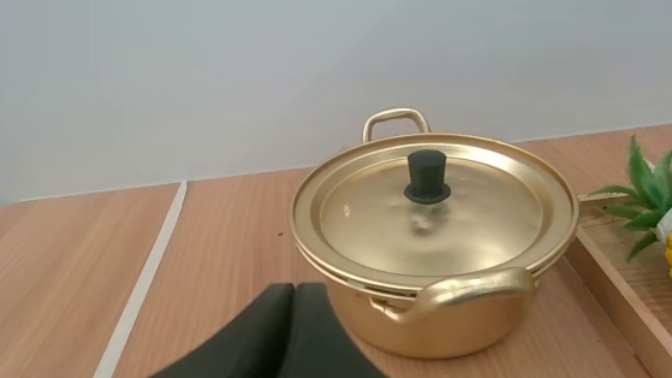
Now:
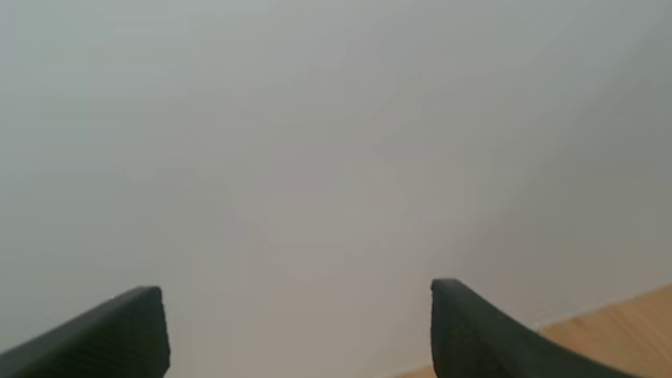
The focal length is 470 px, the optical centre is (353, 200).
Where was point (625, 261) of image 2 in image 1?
[569, 88]
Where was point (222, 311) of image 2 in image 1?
[99, 2]
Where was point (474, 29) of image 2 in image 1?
out of view
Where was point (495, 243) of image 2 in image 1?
[435, 9]
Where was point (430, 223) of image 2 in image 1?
out of view
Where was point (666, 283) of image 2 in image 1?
[604, 133]
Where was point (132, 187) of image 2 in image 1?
out of view
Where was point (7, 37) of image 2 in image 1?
out of view
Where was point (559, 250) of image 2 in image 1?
[502, 46]
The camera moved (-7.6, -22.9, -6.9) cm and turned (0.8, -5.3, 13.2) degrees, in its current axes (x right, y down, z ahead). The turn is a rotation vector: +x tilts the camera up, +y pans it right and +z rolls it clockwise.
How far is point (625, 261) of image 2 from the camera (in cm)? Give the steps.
In image 1: (569, 88)
Lens distortion: small
Corrected for the turn = (569, 88) rotated by (-0.8, 5.3, -13.2) degrees = (590, 37)
Disparity in y = 37 - 261 = -224 px
Pixels from centre = 37 - 200 = -163 px
Depth = (focal length * move down - pixels from centre * move ahead) / disparity = (470 * (-22.9) - (-163) * (-6.9)) / (-224) = (-10763 - 1124.7) / (-224) = -11887.7 / (-224) = 53.1 cm
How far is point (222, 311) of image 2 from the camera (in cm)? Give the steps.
In image 1: (99, 2)
Lens distortion: small
Corrected for the turn = (99, 2) rotated by (-0.8, 5.3, -13.2) degrees = (118, 74)
Disparity in y = 74 - 311 = -237 px
Pixels from centre = 74 - 200 = -126 px
Depth = (focal length * move down - pixels from centre * move ahead) / disparity = (470 * (-22.9) - (-126) * (-6.9)) / (-237) = (-10763 - 869.4) / (-237) = -11632.4 / (-237) = 49.1 cm
